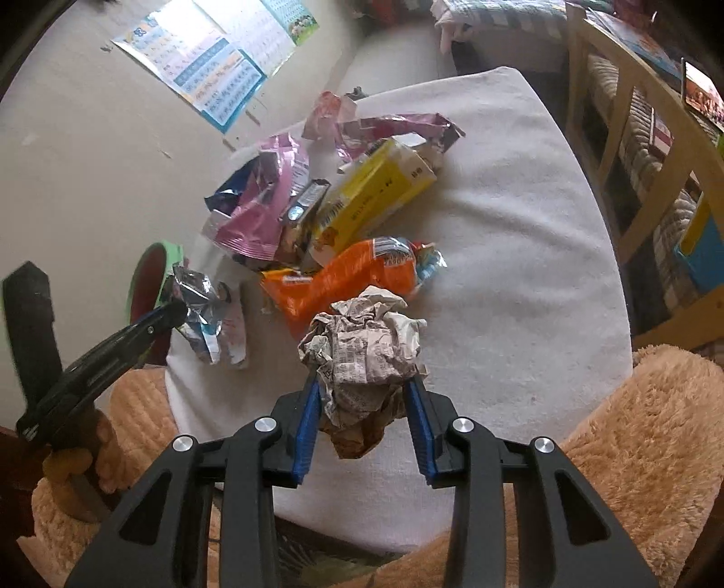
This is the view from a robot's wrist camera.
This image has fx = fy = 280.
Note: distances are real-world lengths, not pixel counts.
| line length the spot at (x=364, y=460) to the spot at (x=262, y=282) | 7 inches |
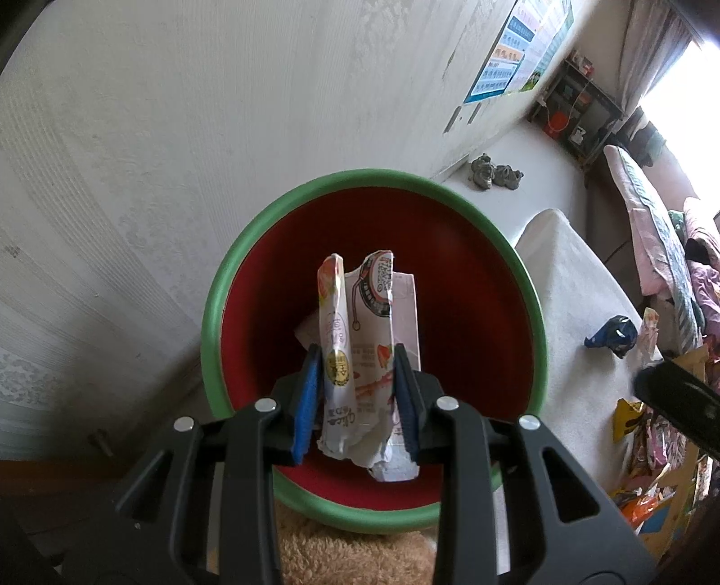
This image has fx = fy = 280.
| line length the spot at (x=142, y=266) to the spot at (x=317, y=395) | 9 inches |
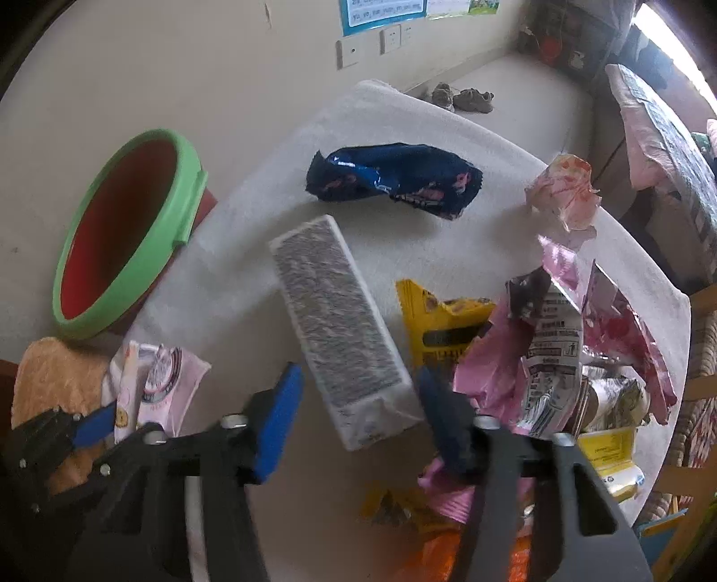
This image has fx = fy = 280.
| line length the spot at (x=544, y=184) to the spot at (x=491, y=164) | 2 inches |
